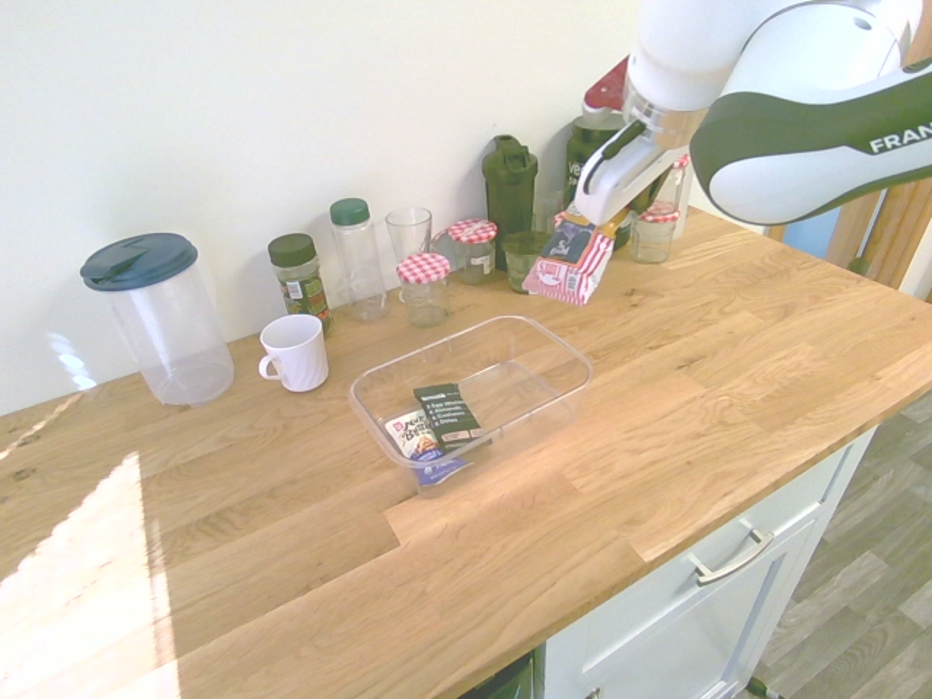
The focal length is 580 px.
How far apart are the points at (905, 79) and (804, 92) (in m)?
0.051
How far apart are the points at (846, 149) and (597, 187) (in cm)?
21.6
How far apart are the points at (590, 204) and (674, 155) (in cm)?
10.7
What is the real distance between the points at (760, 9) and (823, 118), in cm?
10.7
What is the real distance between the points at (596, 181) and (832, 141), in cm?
21.1
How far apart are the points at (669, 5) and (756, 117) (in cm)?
10.3
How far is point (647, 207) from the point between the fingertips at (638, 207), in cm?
1.7
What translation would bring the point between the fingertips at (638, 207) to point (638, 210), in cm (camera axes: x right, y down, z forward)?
-0.6, 0.8, -1.9
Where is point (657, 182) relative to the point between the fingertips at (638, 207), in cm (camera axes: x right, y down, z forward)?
0.2, -1.2, -6.0
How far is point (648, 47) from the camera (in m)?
0.411
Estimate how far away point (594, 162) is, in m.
0.486
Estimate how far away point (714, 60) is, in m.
0.398
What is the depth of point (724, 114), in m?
0.353
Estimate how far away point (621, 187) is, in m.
0.518
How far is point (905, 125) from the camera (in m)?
0.290
